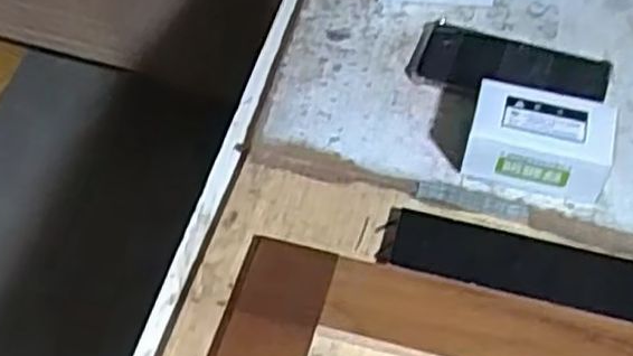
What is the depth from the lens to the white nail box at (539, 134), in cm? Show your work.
Edges: (470, 127), (613, 162)
Physical size parallel to the image plane ≈ 11.7 cm
Size in the image = √((613 − 470)² + (162 − 127)²) = 147 px
Focal length ≈ 820 px
Depth = focal length × physical size ÷ size in the image = 820 × 11.7 ÷ 147 = 65.3 cm
